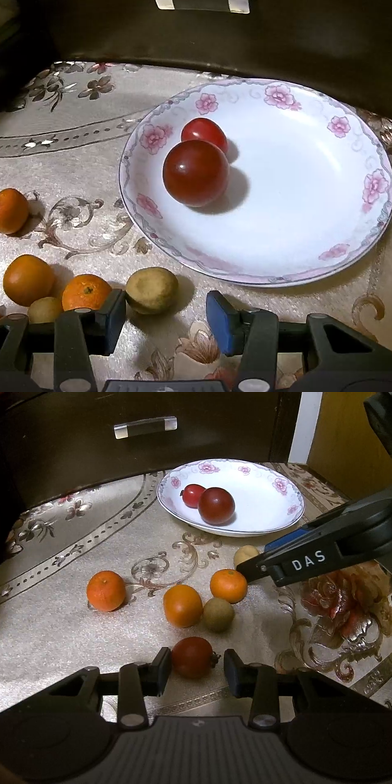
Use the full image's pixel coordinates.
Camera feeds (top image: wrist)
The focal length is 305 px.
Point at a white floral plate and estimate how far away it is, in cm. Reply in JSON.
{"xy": [309, 247], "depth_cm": 16.3}
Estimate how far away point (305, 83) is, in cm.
24.7
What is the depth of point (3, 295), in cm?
18.9
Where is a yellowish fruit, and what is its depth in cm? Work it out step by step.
Pixel: (152, 290)
Edges: (151, 267), (151, 314)
Apparent size = 314 - 267 = 47 px
Physical size: about 2.4 cm
Distance from the camera = focal length * physical size / apparent size = 305 * 2.4 / 47 = 15.6 cm
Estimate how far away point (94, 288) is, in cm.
15.6
